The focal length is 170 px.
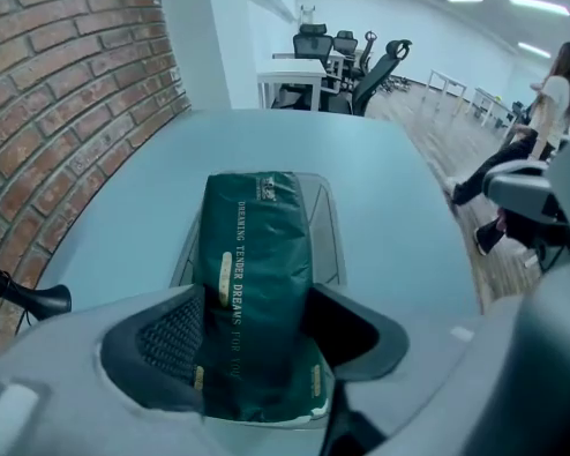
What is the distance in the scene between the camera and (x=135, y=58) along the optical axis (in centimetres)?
23.8

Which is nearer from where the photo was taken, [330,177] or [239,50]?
[330,177]

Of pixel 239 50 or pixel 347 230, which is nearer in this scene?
pixel 347 230

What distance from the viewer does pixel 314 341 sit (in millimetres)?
92

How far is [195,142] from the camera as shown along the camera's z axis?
1.273 feet

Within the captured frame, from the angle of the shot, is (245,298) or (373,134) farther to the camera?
(373,134)

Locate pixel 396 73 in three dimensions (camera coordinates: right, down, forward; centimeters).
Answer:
(316.0, -391.3, 321.6)

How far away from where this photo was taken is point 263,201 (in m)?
0.105

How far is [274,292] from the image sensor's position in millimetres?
92

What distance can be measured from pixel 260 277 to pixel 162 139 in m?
0.554

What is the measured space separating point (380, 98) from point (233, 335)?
412.5cm

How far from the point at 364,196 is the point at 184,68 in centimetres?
74.6

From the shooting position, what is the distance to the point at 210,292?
88 mm

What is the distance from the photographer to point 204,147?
37.4cm

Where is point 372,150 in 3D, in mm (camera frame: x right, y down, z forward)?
(216, -180, 380)

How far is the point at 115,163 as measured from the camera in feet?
1.034

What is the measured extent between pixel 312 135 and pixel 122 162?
0.530m
